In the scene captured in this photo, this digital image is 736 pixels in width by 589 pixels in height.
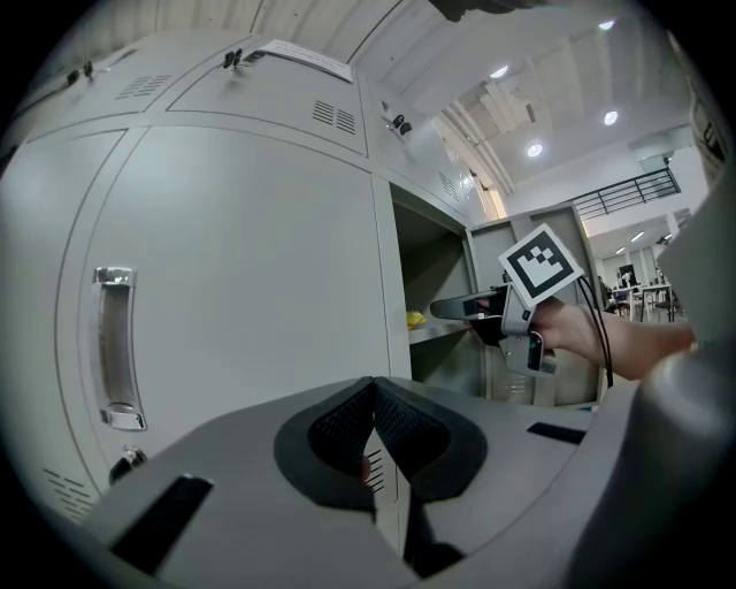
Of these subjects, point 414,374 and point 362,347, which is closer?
point 362,347

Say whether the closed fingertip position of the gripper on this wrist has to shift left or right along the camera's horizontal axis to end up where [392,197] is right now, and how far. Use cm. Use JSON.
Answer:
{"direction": "right", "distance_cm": 2.6}

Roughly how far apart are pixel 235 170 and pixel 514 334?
1.005 ft

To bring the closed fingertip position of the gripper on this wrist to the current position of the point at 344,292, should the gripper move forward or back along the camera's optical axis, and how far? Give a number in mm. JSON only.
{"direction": "forward", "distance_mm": 36}

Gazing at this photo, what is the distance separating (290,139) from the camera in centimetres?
13.4

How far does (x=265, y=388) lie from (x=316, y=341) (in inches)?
1.95

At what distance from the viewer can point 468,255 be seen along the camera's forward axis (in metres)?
0.359

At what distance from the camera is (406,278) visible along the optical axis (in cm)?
57.3

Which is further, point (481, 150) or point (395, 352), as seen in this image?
point (481, 150)

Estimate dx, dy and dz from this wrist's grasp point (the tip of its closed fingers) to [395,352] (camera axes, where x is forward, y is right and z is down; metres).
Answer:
(0.058, 0.018, 0.005)

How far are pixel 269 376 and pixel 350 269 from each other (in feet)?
0.349

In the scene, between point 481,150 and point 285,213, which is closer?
point 285,213

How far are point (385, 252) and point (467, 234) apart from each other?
0.901 ft

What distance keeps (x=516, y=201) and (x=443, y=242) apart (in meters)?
5.457

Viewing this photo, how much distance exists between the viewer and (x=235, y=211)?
102mm

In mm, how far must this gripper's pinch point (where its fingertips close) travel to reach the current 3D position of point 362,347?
41

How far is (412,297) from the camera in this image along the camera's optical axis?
1.810ft

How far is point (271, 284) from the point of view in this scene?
11.3cm

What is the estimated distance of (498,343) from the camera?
0.184 metres

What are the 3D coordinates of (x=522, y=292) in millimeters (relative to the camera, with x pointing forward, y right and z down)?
(140, 152, -1)

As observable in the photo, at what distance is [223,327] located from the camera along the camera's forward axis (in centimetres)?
9.0

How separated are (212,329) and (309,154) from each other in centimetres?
18.1

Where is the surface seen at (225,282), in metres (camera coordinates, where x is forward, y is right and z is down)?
(0.095, -0.094, -0.008)

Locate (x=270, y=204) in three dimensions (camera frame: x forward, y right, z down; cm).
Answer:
(11.9, -7.9, -7.2)

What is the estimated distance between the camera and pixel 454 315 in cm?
22.6

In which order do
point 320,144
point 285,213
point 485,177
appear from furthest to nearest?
point 485,177 > point 320,144 > point 285,213

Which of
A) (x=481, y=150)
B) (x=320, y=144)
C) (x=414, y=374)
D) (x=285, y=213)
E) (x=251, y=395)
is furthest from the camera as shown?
(x=481, y=150)
